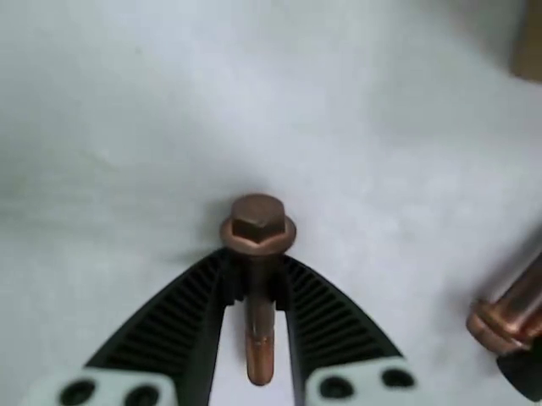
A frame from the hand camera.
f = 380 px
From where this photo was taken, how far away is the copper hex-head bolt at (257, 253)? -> Its depth is about 11.9 centimetres.
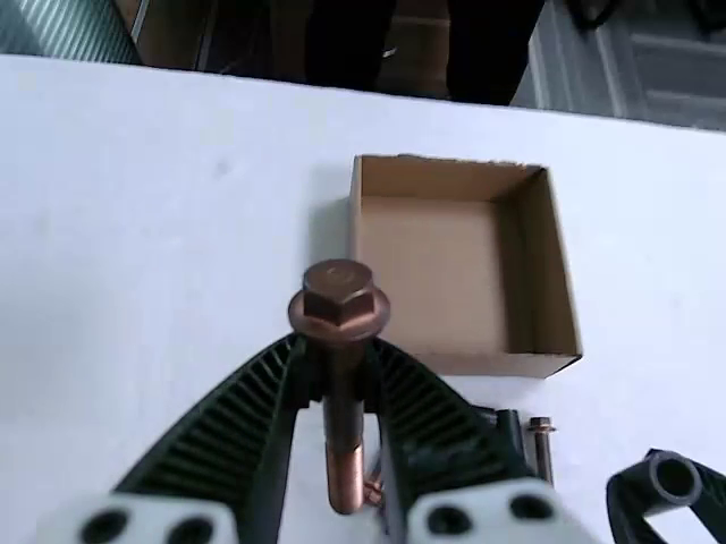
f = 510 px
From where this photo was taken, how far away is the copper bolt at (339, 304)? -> Its depth is about 11.2 centimetres.
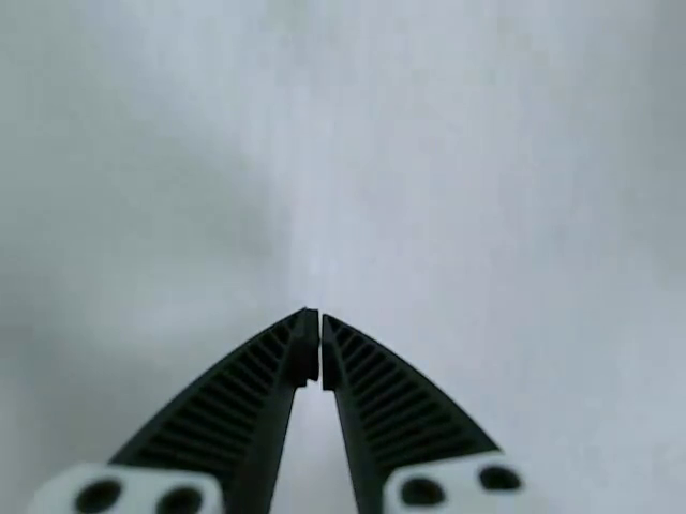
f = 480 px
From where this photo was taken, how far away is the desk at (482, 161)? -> Its depth is about 14.5 centimetres.
